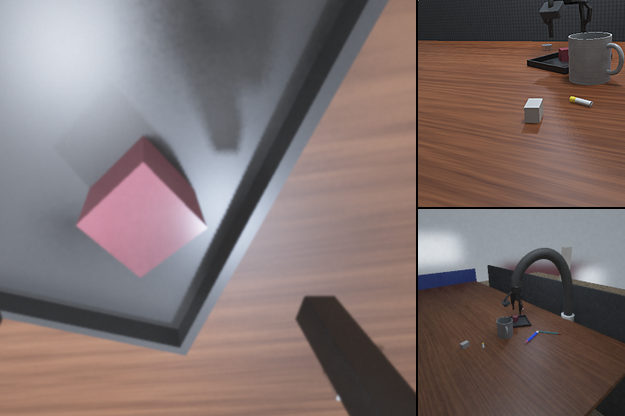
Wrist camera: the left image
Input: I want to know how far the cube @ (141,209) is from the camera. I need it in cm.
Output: 10.5 centimetres
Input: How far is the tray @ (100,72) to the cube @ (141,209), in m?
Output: 0.053 metres
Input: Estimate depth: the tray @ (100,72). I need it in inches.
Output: 4.5 inches
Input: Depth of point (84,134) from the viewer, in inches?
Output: 4.8 inches
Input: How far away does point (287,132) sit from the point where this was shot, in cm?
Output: 13.1 centimetres
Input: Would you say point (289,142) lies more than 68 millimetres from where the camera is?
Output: yes
